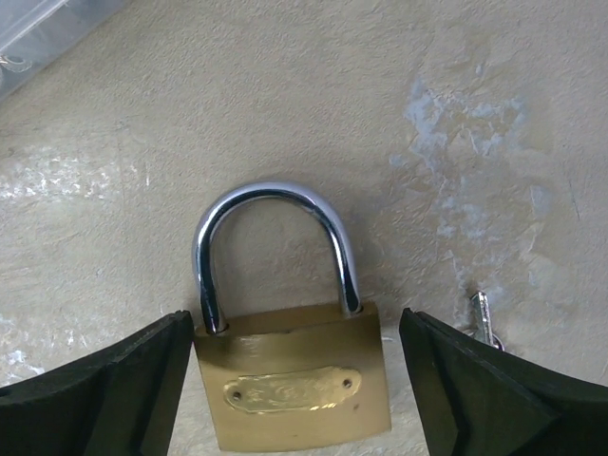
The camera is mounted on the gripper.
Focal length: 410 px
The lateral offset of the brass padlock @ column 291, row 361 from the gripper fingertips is 0.2 centimeters to the left.
